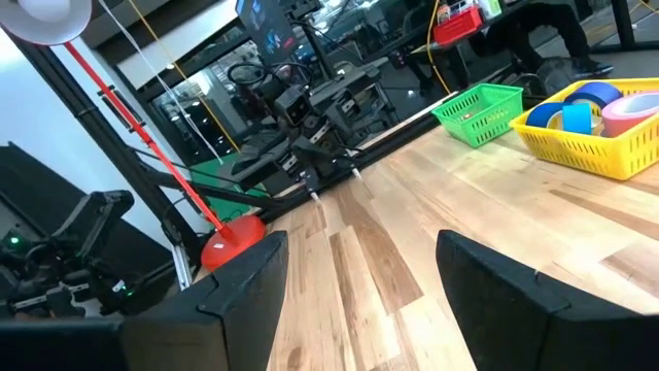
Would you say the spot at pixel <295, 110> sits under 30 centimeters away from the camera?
nope

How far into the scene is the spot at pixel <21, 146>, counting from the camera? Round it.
around 225 centimeters

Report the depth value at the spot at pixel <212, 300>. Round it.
around 6 centimeters

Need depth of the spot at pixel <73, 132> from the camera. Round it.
around 236 centimeters

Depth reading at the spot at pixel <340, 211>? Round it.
around 62 centimeters

